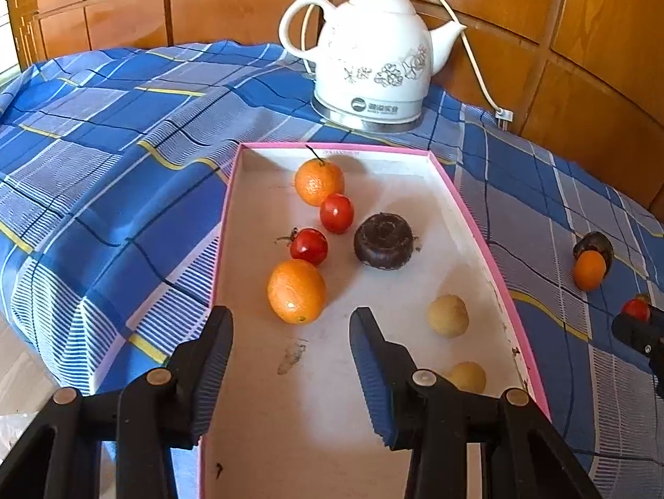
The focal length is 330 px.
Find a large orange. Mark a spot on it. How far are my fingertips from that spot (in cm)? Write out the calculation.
Where the fingertips would meet: at (289, 313), depth ≈ 13.1 cm
Large orange: at (296, 284), depth ≈ 18.0 cm
Forward = object depth - fingertip depth = 18.0 - 13.1 = 4.9 cm
Right of the fingertips ≈ 0.4 cm
Down from the fingertips ≈ -0.4 cm
Straight-line distance = √(forward² + right² + down²) = √(4.9² + 0.4² + (-0.4)²) = 4.9 cm
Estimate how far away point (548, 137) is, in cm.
42.2
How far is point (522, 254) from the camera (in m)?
0.242
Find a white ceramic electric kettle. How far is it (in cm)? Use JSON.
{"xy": [376, 57], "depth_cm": 31.3}
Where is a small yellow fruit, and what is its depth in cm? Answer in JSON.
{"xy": [446, 313], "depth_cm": 17.8}
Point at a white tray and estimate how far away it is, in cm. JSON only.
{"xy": [296, 468], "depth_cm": 13.3}
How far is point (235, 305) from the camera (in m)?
0.201
